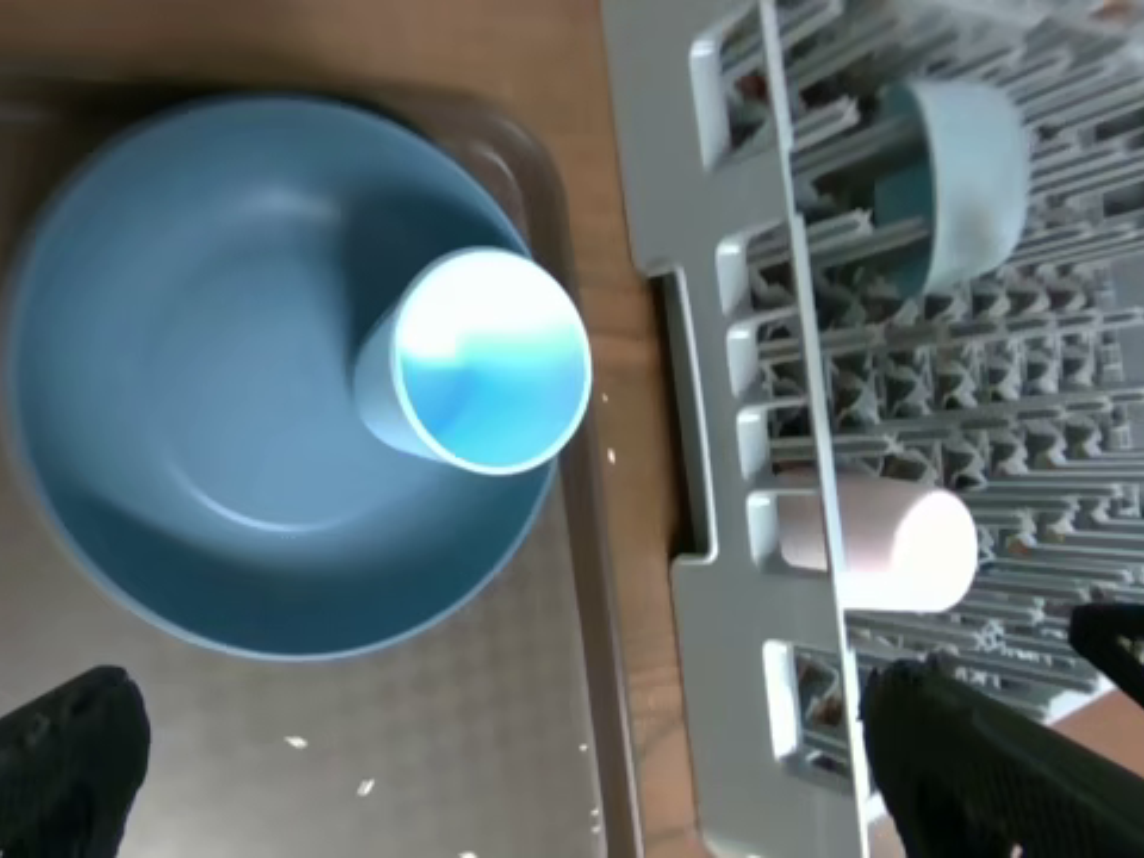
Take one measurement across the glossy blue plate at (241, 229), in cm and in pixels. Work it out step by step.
Real size ~ 19.8 cm
Edges: (233, 98), (306, 656)
Apparent size = sqrt((306 - 233)**2 + (656 - 98)**2) = 563 px
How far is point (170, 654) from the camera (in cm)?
29.4
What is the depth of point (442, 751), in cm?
34.4
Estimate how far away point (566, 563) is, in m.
0.380
